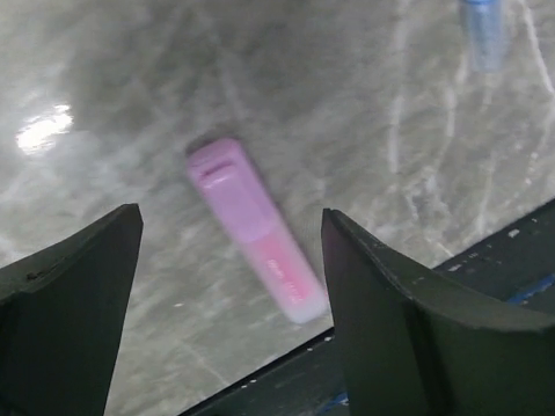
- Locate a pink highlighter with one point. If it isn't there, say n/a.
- <256, 231>
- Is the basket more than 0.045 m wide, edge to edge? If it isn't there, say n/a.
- n/a
